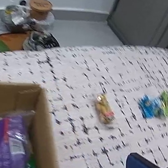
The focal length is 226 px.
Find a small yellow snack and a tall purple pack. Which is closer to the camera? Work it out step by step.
Small yellow snack: at (104, 109), depth ≈ 36.8 cm
Tall purple pack: at (8, 151), depth ≈ 24.3 cm
Depths: 24.3 < 36.8
Answer: tall purple pack
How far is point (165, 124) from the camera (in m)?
0.388
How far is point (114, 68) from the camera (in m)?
0.458
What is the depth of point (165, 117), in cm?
39.6
